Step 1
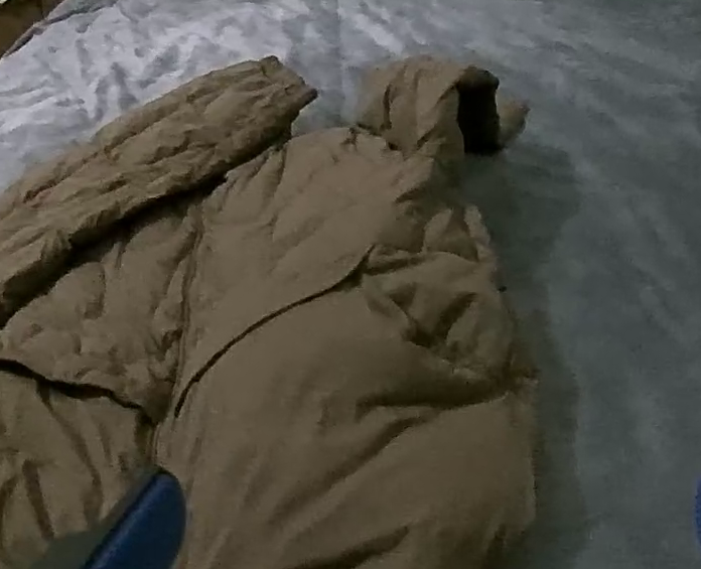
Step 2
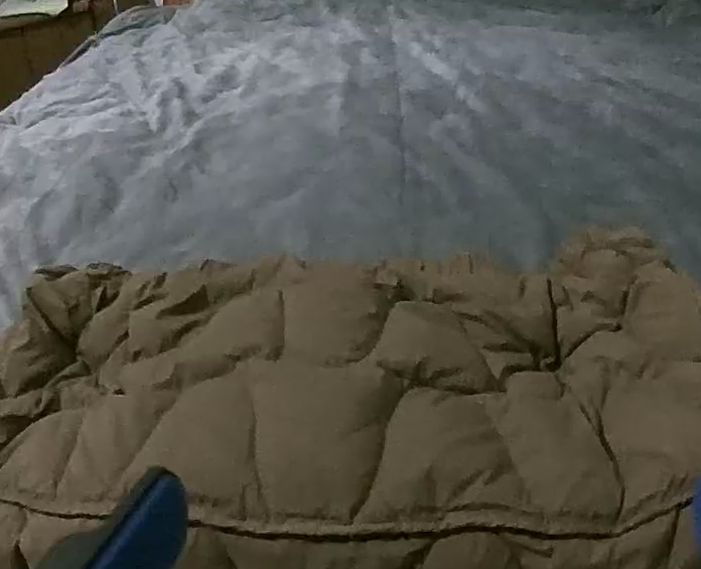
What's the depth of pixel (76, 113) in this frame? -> About 98.1 centimetres.
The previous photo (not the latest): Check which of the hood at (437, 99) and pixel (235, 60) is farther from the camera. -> My answer is pixel (235, 60).
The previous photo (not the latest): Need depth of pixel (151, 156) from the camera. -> Estimated at 53.2 centimetres.
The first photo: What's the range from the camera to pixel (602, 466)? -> Somewhere near 34.9 centimetres.
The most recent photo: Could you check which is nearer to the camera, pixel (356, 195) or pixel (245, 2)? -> Pretty sure it's pixel (356, 195).
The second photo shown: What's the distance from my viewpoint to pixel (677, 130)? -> 79.7 centimetres or so.
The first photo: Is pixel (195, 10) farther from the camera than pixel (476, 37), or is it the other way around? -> Pixel (195, 10) is more distant.
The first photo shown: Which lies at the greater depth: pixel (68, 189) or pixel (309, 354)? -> My answer is pixel (68, 189).
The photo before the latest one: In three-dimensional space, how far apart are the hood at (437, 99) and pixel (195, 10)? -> About 111.5 centimetres apart.
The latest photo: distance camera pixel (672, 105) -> Approximately 86.8 centimetres.
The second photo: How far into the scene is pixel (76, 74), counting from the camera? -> About 117.5 centimetres from the camera.
